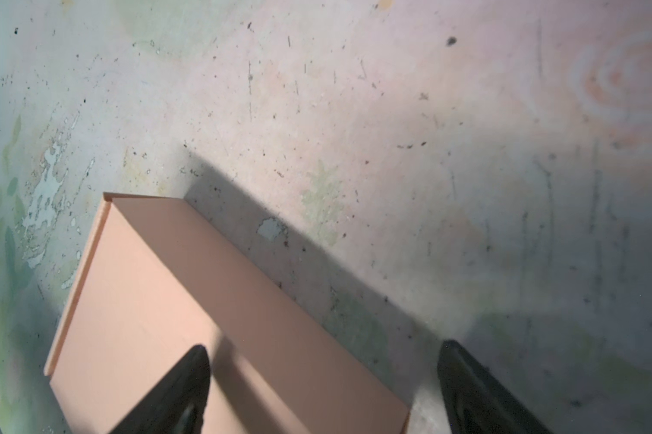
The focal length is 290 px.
Which direction, left or right, aligns the end effector with the box near [167, 290]? It's left for the box near [167, 290].
